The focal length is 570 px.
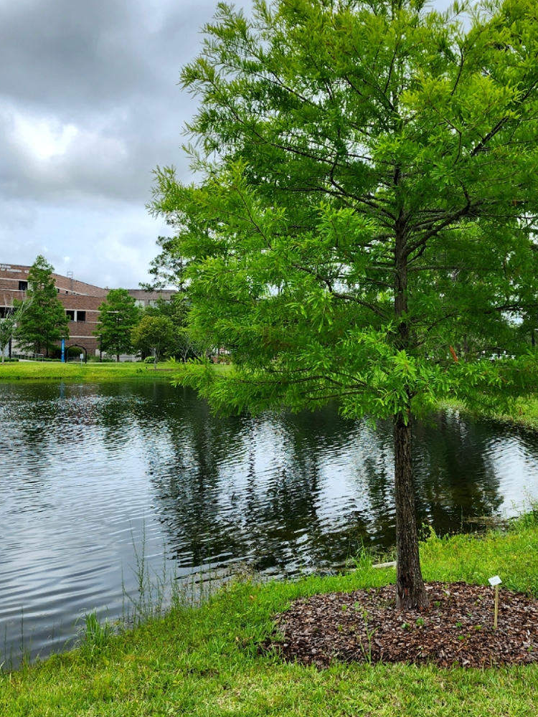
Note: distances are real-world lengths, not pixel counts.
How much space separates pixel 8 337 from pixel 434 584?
68.4 meters

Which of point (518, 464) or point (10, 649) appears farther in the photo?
point (518, 464)

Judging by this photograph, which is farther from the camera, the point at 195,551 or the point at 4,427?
the point at 4,427

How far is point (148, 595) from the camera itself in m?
9.98

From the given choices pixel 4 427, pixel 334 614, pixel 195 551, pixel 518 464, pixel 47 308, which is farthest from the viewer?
pixel 47 308

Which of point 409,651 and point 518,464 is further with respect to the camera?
point 518,464

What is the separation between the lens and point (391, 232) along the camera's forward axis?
274 inches

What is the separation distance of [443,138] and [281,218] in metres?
1.69

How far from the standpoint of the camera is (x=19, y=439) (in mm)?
25206

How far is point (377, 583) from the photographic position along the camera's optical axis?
8387 millimetres

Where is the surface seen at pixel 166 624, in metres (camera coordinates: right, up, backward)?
(-1.42, -3.69, -8.20)

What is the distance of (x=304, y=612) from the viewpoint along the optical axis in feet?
24.1

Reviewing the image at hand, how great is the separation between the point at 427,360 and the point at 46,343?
7325 cm

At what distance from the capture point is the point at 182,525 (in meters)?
14.1

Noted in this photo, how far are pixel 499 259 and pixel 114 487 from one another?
46.8 feet

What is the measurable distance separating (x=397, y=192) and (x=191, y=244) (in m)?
2.32

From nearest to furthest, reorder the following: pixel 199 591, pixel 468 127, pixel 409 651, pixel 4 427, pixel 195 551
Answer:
pixel 468 127, pixel 409 651, pixel 199 591, pixel 195 551, pixel 4 427

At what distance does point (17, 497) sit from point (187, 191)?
43.6 ft

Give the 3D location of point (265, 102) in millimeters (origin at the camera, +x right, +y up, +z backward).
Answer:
(-33, 2910, -6335)

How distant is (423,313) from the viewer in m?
6.29

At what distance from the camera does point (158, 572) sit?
11.1 m

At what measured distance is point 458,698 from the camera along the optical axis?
16.0 ft

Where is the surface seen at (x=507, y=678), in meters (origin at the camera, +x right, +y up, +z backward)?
(2.18, -2.92, -5.21)
